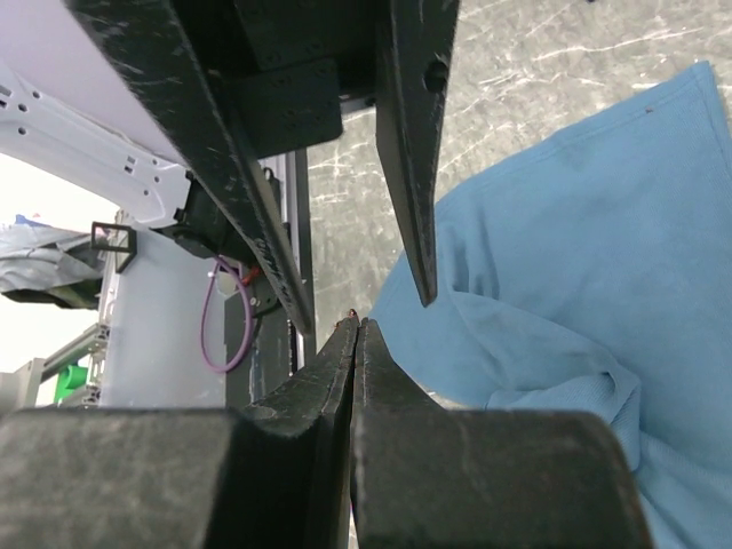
Say how far the spot at x=662, y=201 is from the spot at x=168, y=309. Report lengths in inches.
Answer: 27.2
Less than 10 inches from the camera: is that where the spot at x=146, y=357 is? True or false?
Answer: False
What distance is there between the spot at x=146, y=312 and the spot at x=146, y=357 in inches?
Answer: 3.5
What's the depth of the spot at x=662, y=201 in this frame in inches?
Answer: 12.4
